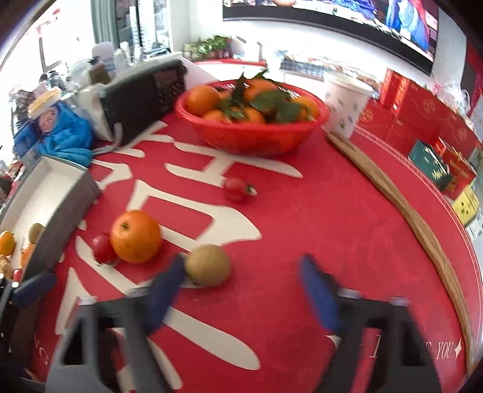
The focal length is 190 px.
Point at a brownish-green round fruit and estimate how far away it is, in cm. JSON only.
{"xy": [207, 265], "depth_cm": 10.0}
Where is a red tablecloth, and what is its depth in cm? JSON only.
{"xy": [317, 230], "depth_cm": 13.7}
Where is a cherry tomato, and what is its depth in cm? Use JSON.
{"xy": [102, 248], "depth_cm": 10.4}
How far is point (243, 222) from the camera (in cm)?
14.2
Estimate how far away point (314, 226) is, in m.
0.139
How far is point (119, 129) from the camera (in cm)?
18.3
